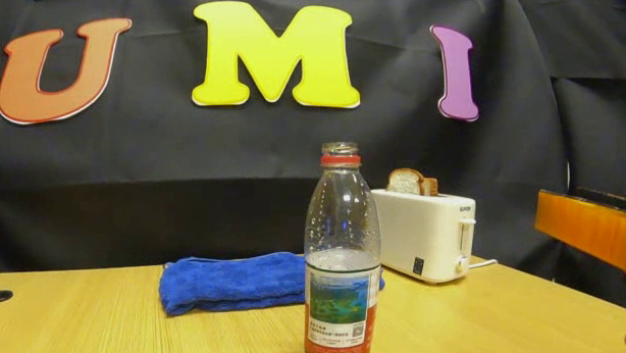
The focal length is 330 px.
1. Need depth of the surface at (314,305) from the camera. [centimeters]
Roughly 22.4 centimeters
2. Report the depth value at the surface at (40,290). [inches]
Roughly 14.3 inches
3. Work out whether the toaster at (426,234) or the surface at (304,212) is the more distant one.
The surface at (304,212)
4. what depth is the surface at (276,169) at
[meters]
Roughly 0.619 meters
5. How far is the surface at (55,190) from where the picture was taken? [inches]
Roughly 18.6 inches
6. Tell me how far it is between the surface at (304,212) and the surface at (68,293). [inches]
Roughly 18.4 inches
